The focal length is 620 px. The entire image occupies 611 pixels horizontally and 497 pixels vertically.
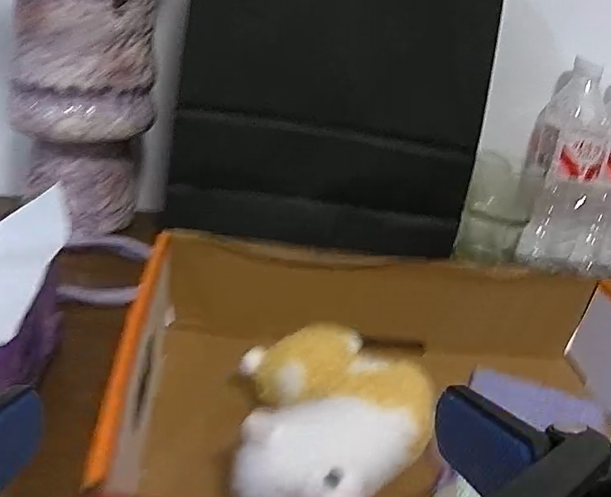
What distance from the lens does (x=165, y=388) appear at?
0.362m

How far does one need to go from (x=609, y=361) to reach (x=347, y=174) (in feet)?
0.854

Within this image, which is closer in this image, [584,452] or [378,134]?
[584,452]

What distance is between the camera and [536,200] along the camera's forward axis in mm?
611

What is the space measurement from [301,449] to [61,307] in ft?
0.804

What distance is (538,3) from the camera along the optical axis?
0.574 metres

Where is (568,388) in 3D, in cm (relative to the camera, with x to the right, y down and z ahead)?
(19.8, 10.4, 42.7)

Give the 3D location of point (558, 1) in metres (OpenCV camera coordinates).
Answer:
(0.269, -0.254, 0.573)

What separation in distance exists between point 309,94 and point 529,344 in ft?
0.866

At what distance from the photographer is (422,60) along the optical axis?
1.585ft

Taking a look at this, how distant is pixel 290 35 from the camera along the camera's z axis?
0.474 m

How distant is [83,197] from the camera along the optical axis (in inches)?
20.32

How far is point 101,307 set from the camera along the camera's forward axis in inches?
16.98

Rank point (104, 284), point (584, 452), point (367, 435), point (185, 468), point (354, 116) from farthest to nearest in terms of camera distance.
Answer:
point (354, 116) → point (104, 284) → point (185, 468) → point (367, 435) → point (584, 452)

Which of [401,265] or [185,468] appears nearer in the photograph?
[185,468]

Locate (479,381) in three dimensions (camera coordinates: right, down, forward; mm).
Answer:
(122, 91, 411)

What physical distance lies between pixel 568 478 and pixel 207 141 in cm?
44.9

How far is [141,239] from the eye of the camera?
54.8cm

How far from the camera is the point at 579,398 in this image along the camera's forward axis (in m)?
0.400

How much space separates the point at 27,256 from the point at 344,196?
11.46 inches

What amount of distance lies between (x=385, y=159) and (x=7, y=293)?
335mm

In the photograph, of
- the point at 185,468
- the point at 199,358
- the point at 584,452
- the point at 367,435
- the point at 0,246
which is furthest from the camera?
the point at 199,358

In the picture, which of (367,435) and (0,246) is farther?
(0,246)
